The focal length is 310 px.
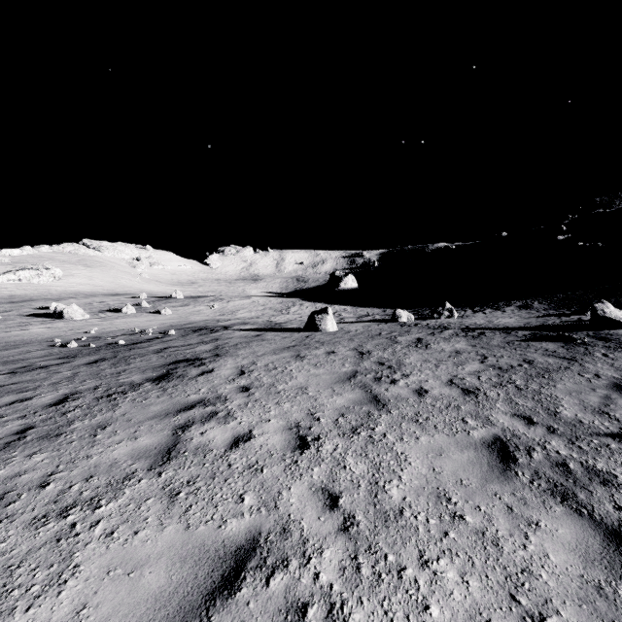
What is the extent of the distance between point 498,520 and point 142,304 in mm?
36344

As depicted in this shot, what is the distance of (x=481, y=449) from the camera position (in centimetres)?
486

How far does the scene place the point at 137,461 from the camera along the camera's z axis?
470 cm

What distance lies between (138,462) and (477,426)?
562 centimetres

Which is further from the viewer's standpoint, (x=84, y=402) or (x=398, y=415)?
(x=84, y=402)

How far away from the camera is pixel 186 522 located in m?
3.54

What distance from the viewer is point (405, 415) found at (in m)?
6.01

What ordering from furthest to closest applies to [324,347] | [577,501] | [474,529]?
[324,347] → [577,501] → [474,529]

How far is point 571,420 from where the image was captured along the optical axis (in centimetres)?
554

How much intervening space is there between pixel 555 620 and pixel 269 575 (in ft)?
7.99

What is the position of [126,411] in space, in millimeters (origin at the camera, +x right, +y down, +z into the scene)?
(-3808, 2080, 6430)

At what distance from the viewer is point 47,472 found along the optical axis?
4.44 metres

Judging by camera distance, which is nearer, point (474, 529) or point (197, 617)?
point (197, 617)

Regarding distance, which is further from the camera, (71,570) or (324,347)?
(324,347)

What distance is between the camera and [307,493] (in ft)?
13.1

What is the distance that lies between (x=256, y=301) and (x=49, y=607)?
122ft

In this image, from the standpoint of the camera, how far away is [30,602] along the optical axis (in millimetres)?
2693

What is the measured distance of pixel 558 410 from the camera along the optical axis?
591cm

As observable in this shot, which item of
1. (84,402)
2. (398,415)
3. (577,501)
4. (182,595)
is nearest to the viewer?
(182,595)

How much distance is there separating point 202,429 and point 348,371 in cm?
434

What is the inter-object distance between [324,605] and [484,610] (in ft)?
4.47

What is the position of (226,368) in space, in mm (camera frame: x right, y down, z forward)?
(-2496, 1717, 9234)

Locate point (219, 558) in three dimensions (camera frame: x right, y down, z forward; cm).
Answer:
(-91, 246, 310)
